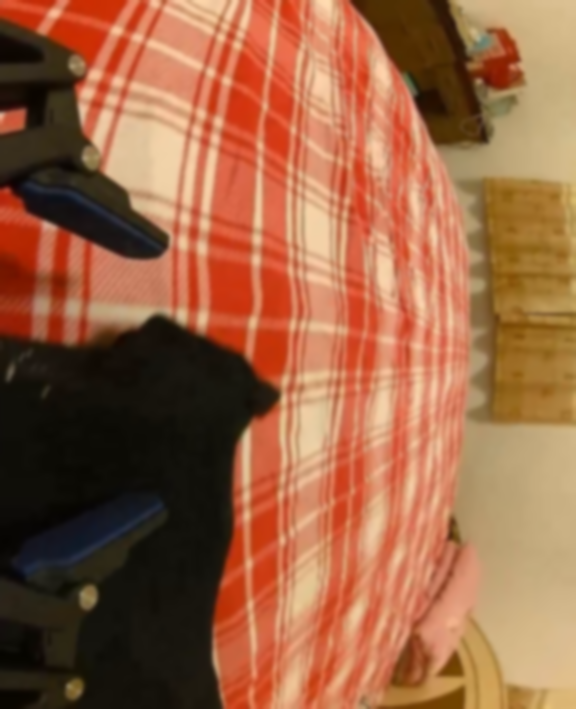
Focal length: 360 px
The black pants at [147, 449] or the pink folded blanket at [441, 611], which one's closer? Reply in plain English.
The pink folded blanket at [441, 611] and the black pants at [147, 449] differ in depth, and the closer of them is the black pants.
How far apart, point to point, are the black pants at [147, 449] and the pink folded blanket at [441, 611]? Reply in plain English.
The black pants at [147, 449] and the pink folded blanket at [441, 611] are 50.8 inches apart.
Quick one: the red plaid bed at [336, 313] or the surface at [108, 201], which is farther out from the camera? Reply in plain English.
Of the surface at [108, 201] and the red plaid bed at [336, 313], the more distant from the viewpoint is the red plaid bed at [336, 313].
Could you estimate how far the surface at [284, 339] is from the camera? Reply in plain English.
The scene depth at the surface at [284, 339] is 9.7 inches.
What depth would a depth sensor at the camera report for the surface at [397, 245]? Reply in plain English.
The scene depth at the surface at [397, 245] is 18.1 inches.
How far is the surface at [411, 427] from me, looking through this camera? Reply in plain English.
The distance from the camera to the surface at [411, 427] is 21.4 inches.
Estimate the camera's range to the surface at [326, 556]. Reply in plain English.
Relative to the camera, the surface at [326, 556] sits at a depth of 12.5 inches.
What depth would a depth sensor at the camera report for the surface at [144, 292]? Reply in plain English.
The surface at [144, 292] is at a depth of 6.2 inches.
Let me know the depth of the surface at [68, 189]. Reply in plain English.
The camera sees the surface at [68, 189] at a depth of 2.4 inches.
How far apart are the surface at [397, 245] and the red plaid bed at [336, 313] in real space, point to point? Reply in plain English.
In the real scene, the surface at [397, 245] and the red plaid bed at [336, 313] are separated by 8.6 inches, point to point.
